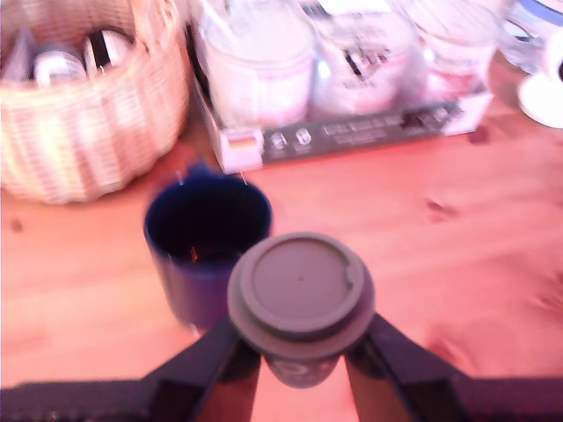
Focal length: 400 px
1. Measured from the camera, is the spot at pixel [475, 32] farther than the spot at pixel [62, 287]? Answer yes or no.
yes
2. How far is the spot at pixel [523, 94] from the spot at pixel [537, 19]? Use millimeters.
109
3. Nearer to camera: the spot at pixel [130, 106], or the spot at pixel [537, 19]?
spot at pixel [130, 106]
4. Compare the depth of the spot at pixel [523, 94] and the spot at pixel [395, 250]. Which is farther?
spot at pixel [523, 94]
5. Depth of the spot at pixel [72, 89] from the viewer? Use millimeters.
283
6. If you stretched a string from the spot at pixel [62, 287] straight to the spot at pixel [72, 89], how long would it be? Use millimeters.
154
